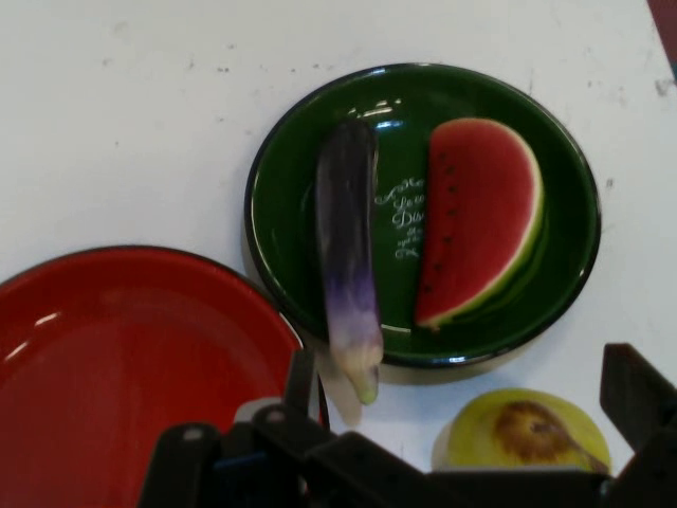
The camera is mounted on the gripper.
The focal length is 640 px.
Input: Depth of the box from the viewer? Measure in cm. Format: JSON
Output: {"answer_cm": null}
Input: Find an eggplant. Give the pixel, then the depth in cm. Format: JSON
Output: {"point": [347, 254], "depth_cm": 36.2}
